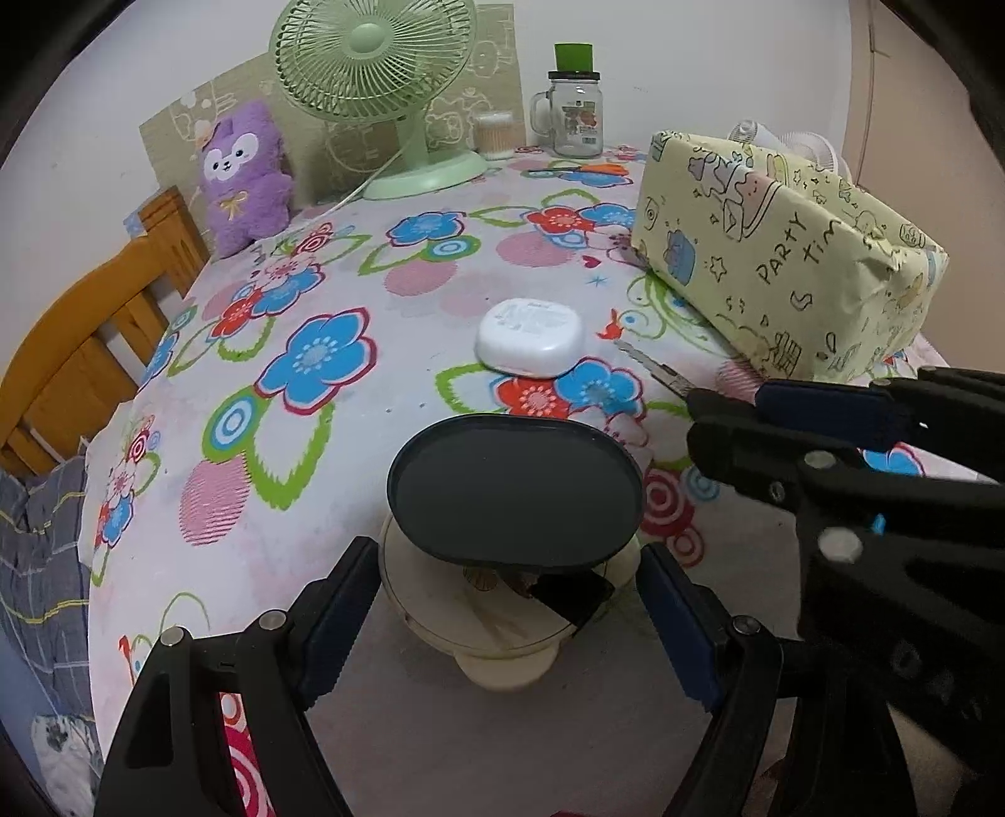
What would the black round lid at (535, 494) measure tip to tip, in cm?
My estimate is 7.2 centimetres.
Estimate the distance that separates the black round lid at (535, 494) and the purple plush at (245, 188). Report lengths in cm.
Around 52.4 centimetres.
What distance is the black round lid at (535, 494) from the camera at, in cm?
Close to 10.5 centimetres.
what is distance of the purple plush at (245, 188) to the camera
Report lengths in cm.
32.8 centimetres from the camera.
